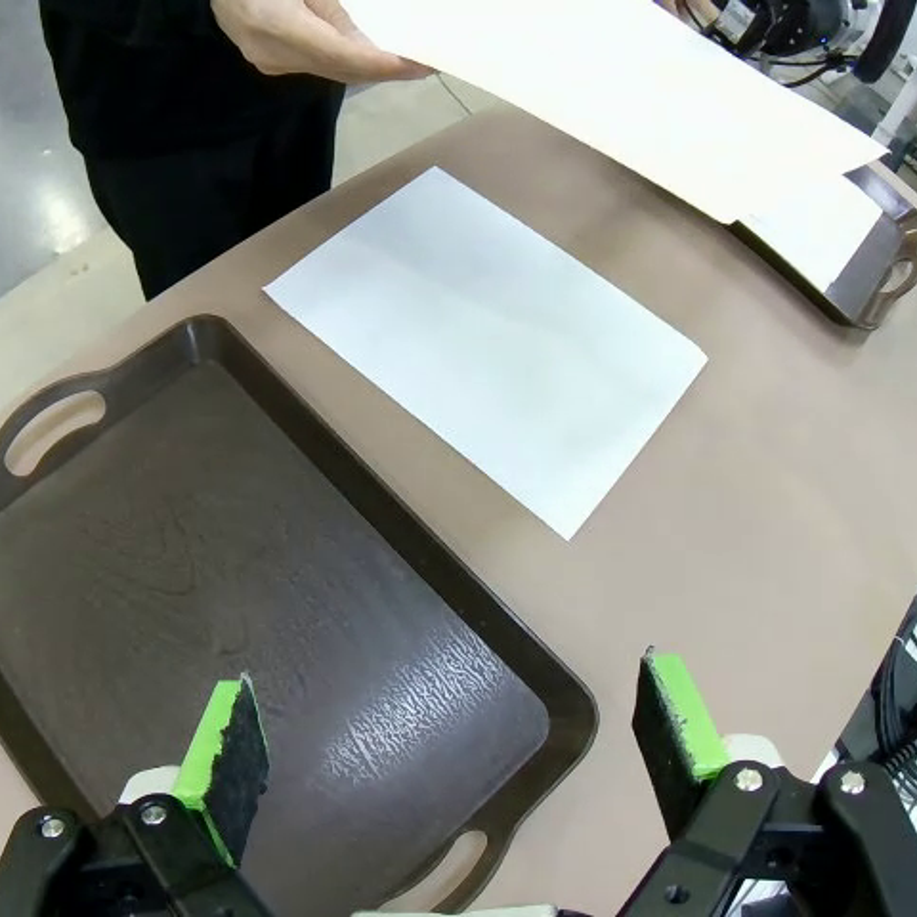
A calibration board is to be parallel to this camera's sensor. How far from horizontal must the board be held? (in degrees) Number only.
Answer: 26
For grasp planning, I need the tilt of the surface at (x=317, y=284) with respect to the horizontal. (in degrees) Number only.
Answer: 0
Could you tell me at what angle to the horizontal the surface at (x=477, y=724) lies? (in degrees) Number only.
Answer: 1
